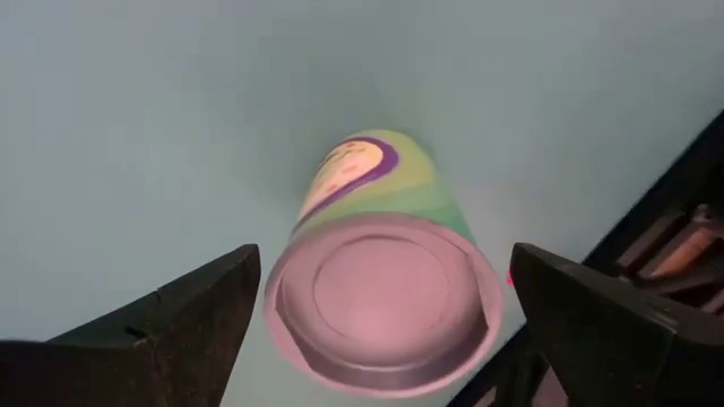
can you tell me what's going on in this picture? a rounded container with a pinkish end and a colorful label sits on a plain grayish surface between two dark gripper fingers, with some dark clutter off to the right.
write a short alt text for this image a colorful container between two black gripper fingers on a pale gray surface.
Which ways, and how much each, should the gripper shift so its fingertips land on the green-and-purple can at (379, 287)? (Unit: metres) left: 0.005, down: 0.004, back: 0.007
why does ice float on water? ice is less dense than liquid water because its molecules spread out into an open structure when it freezes.
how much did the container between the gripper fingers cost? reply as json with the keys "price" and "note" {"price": null, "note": "can't tell the price from the photo"}
